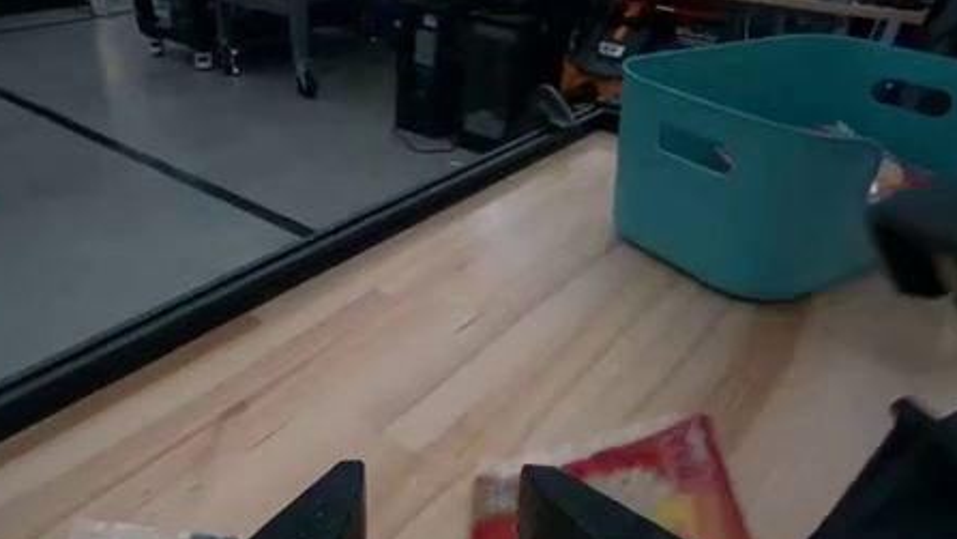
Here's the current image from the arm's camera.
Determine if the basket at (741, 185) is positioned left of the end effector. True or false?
false
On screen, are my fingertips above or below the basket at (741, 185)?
The fingertips appear below the basket at (741, 185) in the image.
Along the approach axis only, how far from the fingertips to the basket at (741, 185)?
About 341 mm along the axis.
